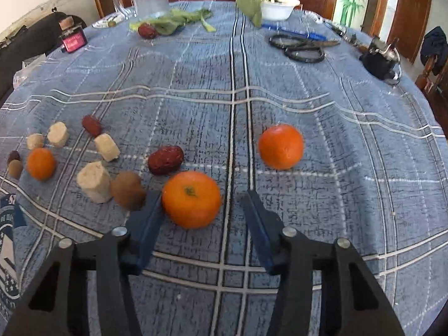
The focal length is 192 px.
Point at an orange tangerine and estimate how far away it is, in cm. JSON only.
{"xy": [190, 199], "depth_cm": 10.1}
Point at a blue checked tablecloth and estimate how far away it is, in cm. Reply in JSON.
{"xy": [236, 104], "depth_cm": 17.8}
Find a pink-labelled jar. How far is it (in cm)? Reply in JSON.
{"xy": [73, 39], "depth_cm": 31.9}
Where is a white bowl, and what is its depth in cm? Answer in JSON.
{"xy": [274, 5], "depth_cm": 28.2}
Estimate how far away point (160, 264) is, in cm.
10.4
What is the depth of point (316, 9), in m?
0.56
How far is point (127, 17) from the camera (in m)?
0.42
